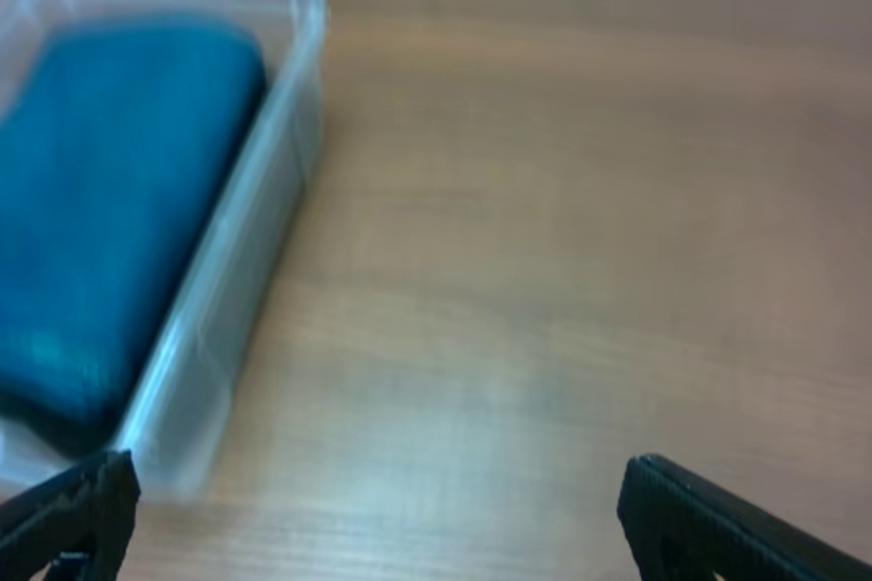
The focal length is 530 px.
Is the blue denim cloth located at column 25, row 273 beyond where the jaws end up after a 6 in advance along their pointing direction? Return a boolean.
True

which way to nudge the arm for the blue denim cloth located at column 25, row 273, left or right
Left for the blue denim cloth located at column 25, row 273.

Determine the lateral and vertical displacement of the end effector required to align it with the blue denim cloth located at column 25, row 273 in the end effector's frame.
The gripper should go 8.2 in left and 1.9 in down.

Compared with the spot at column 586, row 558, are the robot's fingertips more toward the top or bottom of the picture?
The robot's fingertips are closer to the top edge than the spot at column 586, row 558.

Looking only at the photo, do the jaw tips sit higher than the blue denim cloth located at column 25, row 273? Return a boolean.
False.

